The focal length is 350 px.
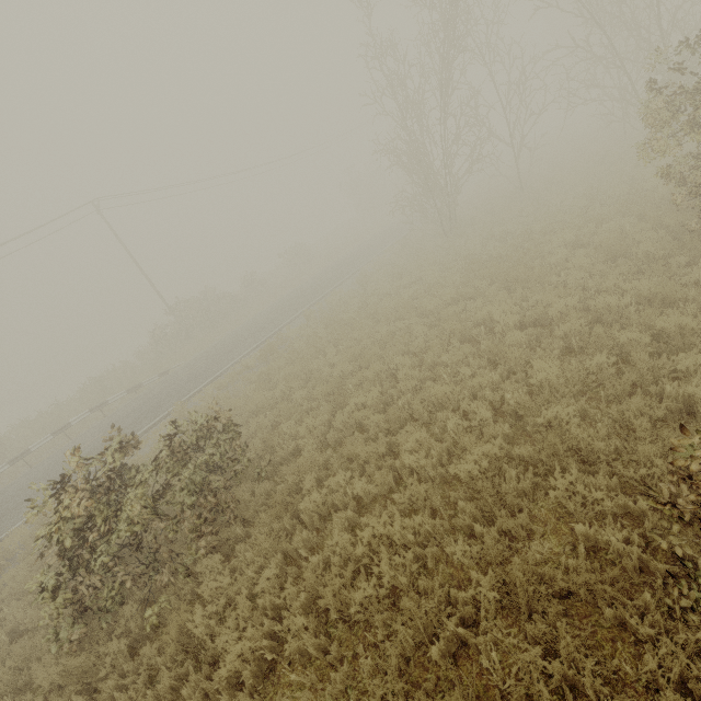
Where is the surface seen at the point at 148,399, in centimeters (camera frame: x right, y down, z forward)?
(-1056, 255, 1831)

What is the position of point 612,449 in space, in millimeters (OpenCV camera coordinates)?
(3599, 1360, 4809)

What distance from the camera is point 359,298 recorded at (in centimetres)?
1680

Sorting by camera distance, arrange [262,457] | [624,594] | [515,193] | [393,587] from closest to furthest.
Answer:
[624,594] < [393,587] < [262,457] < [515,193]

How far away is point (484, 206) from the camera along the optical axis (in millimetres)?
22406

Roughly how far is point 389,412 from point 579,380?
136 inches

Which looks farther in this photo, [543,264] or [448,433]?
[543,264]

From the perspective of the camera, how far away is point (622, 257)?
29.1 feet

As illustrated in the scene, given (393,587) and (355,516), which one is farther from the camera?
(355,516)

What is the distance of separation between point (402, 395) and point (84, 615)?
7.07m

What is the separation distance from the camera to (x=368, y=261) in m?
24.5

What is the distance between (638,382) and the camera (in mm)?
5570

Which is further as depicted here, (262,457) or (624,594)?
(262,457)

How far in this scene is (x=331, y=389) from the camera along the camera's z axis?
996cm

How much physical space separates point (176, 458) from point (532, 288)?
951 cm

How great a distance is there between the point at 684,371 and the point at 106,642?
1022 cm

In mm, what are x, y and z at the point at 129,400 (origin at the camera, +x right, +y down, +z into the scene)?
(-13587, 3068, 21578)

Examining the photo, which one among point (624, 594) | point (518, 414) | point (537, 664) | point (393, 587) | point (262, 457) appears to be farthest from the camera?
point (262, 457)

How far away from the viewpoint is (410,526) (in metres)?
5.13

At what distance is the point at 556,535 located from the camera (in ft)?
14.4

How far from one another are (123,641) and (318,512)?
345 cm

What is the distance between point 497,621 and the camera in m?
3.91
